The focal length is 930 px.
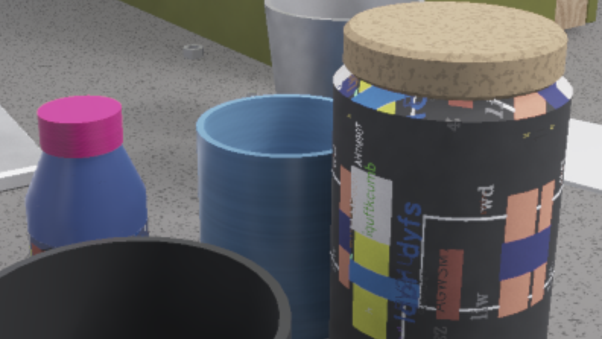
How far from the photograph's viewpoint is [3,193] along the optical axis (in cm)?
52.5

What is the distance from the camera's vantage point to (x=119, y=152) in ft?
1.100

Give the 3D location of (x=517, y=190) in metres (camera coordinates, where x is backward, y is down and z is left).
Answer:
(-0.299, 0.006, -0.068)

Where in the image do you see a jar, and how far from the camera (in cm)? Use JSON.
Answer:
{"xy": [446, 215], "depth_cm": 29.8}

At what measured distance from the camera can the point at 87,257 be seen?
0.935 feet

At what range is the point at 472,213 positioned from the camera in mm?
298

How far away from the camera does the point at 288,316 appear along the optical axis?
249 mm

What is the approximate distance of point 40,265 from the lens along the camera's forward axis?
0.277 metres

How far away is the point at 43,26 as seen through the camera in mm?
870

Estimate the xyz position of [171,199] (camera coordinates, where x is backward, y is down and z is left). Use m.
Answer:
(-0.520, 0.017, 0.073)

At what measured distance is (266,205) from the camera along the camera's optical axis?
14.50 inches
